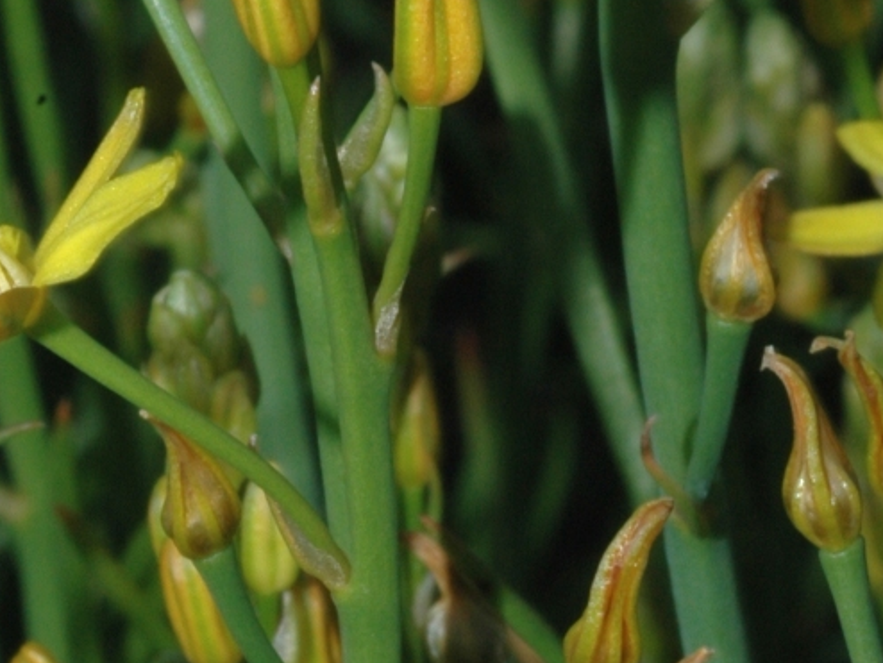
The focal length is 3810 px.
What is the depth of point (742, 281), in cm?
20.1
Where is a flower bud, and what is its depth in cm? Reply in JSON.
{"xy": [435, 13], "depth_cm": 18.0}
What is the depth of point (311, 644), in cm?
21.0
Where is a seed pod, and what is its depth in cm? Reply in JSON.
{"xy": [815, 467], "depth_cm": 19.4}
